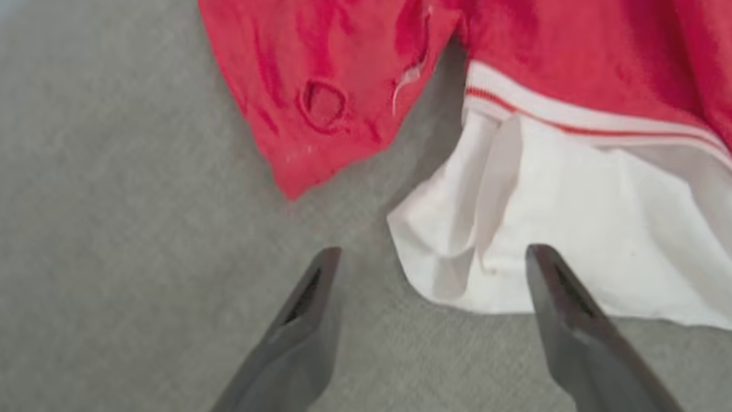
1. Estimate the real-world distance between the spot at <98, 356> and the spot at <25, 114>. Report lengths in cm. Leave out the unit.
11
2. farther from camera: the spot at <58, 134> or the spot at <408, 336>?
spot at <58, 134>
3. How far does the camera sit from the spot at <27, 90> in cm? Leave out the unit.
22
4. Work out how far the spot at <230, 144> is from the camera's viewpoint. Report lengths in cm. Leave out the unit.
20
5. I'd like the distance from the camera to the spot at <25, 114>. Report lengths in cm. Leave out the unit.
22
6. Guess how far the spot at <98, 356> is from the lens. Report lengths in cm. Leave out the unit.
19
7. What's the distance from my viewpoint to the spot at <176, 197> in cm? Leave out the unit.
20
